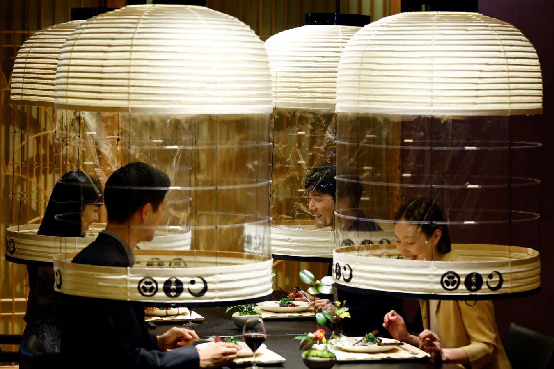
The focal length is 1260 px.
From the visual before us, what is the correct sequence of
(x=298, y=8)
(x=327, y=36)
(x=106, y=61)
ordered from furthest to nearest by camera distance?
(x=298, y=8), (x=327, y=36), (x=106, y=61)

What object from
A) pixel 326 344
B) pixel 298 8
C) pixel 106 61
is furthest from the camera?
pixel 298 8

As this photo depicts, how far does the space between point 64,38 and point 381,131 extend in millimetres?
2249

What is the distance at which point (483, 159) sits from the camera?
203 inches

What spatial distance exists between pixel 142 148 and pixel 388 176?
136cm

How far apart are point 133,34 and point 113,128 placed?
882mm

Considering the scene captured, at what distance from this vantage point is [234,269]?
13.9 ft

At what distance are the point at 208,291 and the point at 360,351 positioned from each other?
1.32 metres

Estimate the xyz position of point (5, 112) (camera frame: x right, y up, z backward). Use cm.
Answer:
(-217, 58, -1006)

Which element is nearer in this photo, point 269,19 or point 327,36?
point 327,36

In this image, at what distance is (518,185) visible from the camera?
4779mm

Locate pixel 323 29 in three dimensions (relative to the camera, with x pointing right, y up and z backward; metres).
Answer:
(0.25, 0.84, -6.81)

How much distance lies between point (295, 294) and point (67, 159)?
151 centimetres

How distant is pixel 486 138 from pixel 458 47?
0.76 meters

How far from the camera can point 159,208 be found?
4402mm

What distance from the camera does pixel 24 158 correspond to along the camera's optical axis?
402 inches

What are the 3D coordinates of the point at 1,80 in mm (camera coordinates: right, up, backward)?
(-2180, 825, -9936)

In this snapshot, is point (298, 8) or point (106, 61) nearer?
point (106, 61)

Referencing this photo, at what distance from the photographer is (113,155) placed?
5.81 m

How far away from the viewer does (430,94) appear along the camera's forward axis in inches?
170

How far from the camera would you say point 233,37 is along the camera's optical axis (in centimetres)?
424

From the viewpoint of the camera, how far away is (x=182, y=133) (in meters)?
4.54

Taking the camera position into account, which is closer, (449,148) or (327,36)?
(449,148)
